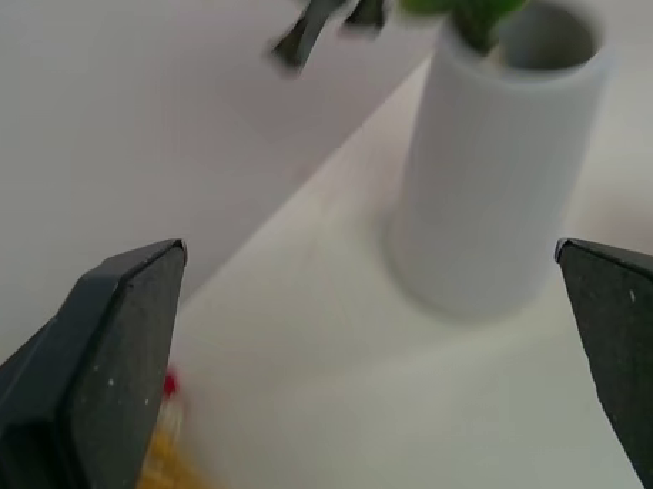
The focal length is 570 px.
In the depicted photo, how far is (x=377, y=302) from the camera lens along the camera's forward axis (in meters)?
0.291

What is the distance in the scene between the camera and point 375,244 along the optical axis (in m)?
0.308

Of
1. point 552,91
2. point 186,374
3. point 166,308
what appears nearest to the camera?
point 166,308

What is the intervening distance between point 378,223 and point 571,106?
14.8cm

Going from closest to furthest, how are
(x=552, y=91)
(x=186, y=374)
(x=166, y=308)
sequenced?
(x=166, y=308) → (x=552, y=91) → (x=186, y=374)

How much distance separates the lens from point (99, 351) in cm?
6.4

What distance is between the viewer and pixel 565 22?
0.190 m

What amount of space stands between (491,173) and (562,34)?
0.053m

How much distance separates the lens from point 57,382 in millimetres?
60

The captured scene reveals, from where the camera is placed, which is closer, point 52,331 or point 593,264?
point 52,331

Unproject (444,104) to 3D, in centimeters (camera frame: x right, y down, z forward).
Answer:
(4.1, -4.9, 19.4)

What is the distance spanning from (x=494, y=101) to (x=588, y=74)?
0.099ft

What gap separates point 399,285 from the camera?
295 millimetres

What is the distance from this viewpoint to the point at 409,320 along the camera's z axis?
0.935 feet

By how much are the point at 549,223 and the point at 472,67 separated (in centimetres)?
8.9

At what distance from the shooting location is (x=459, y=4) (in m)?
0.165

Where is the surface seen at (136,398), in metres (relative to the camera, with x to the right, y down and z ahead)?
(-0.026, 0.021, 0.076)

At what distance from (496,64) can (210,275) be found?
0.616 feet

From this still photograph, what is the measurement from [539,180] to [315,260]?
136 mm

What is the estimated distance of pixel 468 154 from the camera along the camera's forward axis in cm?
19.7

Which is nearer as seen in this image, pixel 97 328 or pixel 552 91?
pixel 97 328

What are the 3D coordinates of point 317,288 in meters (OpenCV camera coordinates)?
(-0.005, 0.023, 0.298)

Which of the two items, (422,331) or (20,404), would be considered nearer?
(20,404)
